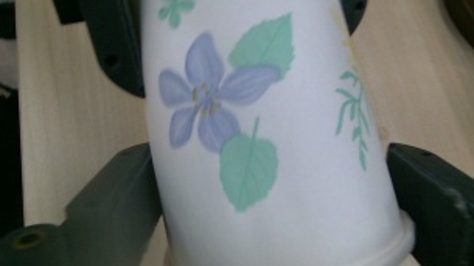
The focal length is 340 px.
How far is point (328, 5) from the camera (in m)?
0.064
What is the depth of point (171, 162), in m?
0.063
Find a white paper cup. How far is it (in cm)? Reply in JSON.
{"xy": [289, 229], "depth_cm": 5.5}
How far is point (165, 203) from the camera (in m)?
0.067
